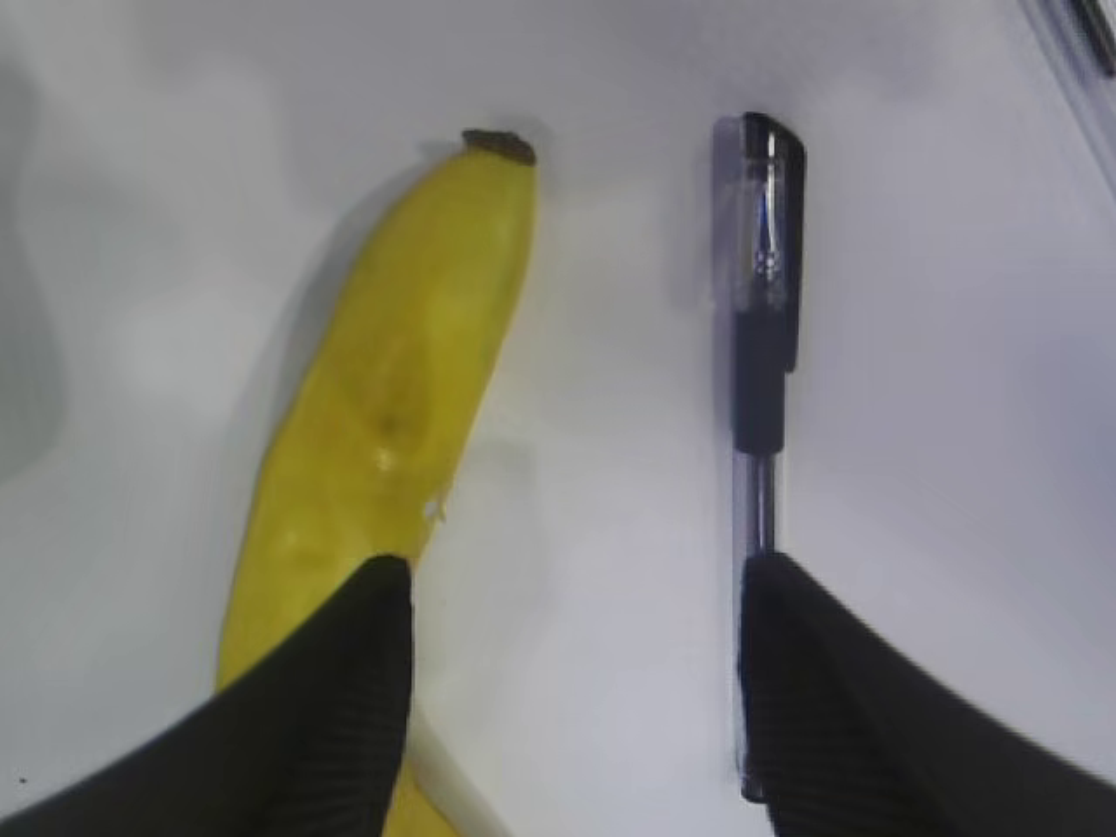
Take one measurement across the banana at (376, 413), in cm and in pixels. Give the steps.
Real size ≈ 3.2 cm
Endpoints: (300, 385), (463, 447)
Size in pixels = sqrt((463 - 300)^2 + (447 - 385)^2) = 174 px
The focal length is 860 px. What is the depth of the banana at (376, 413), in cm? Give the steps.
Depth = focal length * real size / size in pixels = 860 * 3.2 / 174 = 15.8 cm
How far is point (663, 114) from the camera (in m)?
0.173
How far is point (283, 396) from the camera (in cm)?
18.9
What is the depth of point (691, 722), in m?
0.201
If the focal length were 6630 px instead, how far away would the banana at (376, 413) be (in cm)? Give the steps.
Depth = focal length * real size / size in pixels = 6630 * 3.2 / 174 = 121.9 cm
